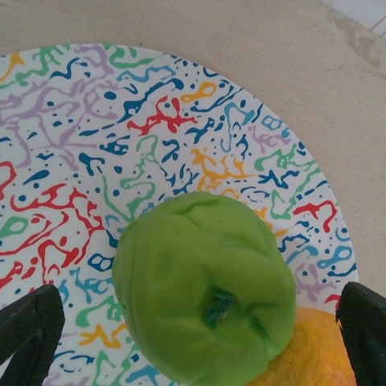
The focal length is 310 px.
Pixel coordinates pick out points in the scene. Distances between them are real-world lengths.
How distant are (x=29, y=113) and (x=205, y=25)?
123mm

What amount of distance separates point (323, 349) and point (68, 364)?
0.350 ft

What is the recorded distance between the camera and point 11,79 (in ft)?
0.498

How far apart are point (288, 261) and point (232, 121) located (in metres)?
0.086

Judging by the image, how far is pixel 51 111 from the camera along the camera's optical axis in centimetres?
15.8

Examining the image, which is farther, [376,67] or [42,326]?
[376,67]

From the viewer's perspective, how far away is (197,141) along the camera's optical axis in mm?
176

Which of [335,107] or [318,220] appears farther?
[335,107]

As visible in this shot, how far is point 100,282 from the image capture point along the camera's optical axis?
0.486 feet

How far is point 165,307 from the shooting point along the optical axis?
0.094 metres

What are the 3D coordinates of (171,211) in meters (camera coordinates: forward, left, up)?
(0.108, 0.008, -0.006)

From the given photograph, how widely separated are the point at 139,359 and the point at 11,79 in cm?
14.7

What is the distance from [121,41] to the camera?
0.603ft

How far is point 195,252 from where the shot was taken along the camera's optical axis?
97 mm

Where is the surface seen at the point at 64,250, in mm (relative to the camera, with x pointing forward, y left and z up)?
(147, 60, -27)

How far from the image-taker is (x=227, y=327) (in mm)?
98
